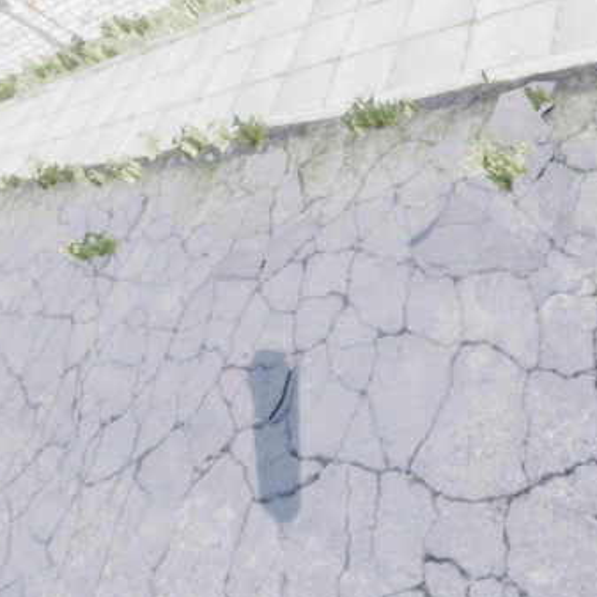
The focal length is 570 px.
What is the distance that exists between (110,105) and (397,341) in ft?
30.8

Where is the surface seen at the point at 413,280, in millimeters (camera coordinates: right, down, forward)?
(1070, -190, 5195)

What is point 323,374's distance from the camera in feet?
17.8

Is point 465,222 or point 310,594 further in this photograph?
point 465,222

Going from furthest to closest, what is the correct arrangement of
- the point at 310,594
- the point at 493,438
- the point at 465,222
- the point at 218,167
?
the point at 218,167 > the point at 465,222 > the point at 310,594 > the point at 493,438

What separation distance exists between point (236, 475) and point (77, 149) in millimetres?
8692

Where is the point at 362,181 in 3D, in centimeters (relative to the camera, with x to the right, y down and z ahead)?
(72, -132, 613)

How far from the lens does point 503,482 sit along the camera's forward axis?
4.09m

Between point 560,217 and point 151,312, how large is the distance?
5.13m

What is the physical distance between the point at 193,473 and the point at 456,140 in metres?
4.15

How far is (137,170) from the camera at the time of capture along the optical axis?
936cm

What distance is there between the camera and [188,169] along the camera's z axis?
338 inches

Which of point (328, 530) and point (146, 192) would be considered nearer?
point (328, 530)

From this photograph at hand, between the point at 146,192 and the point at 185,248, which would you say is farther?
the point at 146,192

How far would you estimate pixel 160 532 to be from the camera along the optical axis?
19.4ft

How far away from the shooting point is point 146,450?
21.4 feet

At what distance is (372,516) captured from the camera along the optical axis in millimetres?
4612

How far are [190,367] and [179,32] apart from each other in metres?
7.59

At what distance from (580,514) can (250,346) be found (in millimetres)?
3437

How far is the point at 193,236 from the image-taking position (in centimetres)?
771

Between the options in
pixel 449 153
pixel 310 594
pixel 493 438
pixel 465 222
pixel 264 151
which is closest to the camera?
pixel 493 438

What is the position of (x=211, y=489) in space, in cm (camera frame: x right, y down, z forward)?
(-77, 170, 572)

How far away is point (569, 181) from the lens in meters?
4.46
